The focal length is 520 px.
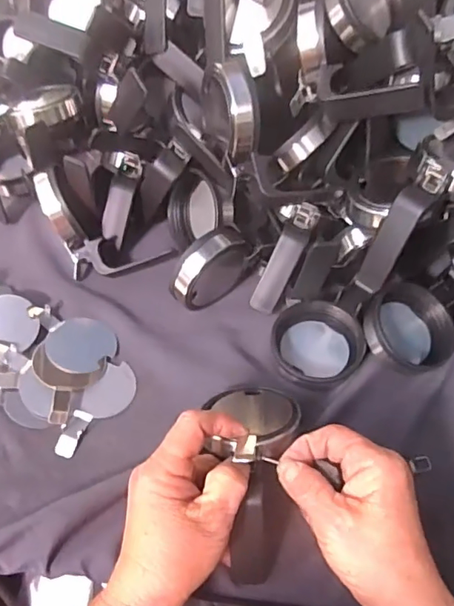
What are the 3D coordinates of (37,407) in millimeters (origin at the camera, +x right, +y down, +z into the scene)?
(-144, 79, 382)

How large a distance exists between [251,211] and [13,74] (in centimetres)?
26.5

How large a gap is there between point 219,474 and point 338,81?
12.01 inches

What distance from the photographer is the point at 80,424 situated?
0.380 m

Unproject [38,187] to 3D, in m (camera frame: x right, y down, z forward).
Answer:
(-0.154, -0.091, 0.439)

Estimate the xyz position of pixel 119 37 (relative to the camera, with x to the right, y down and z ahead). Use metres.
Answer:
(-0.088, -0.208, 0.459)

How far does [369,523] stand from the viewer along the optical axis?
26.9 centimetres

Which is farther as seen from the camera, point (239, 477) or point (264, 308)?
point (264, 308)

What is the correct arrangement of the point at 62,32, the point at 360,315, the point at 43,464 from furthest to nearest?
the point at 62,32 > the point at 360,315 > the point at 43,464

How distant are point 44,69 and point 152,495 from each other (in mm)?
439

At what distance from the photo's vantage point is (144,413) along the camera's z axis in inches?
15.39

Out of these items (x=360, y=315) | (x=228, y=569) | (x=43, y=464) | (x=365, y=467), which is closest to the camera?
(x=365, y=467)

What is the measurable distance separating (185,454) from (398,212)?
0.217m

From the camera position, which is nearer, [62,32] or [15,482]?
[15,482]

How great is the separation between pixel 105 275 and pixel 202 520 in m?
0.245

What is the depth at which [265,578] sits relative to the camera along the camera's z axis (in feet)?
1.051

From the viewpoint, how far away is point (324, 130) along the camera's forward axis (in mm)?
432

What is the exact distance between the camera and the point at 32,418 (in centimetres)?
37.9

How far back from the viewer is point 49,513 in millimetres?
322

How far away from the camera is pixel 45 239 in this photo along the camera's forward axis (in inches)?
19.24

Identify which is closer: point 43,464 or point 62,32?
point 43,464

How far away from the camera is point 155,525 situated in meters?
0.275
